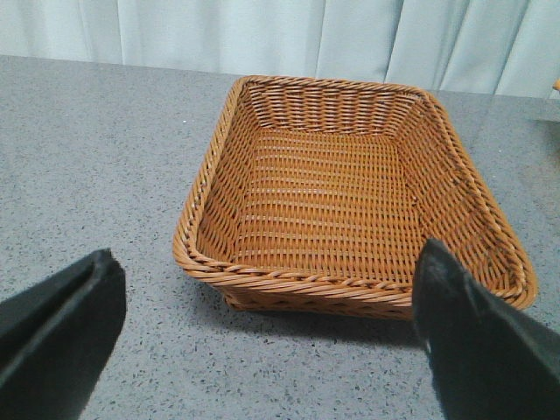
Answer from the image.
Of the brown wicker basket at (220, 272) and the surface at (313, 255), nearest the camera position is the brown wicker basket at (220, 272).
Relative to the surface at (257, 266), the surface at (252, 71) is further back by 37.5 centimeters.
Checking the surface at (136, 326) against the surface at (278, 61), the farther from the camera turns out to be the surface at (278, 61).
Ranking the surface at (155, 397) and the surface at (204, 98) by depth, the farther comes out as the surface at (204, 98).
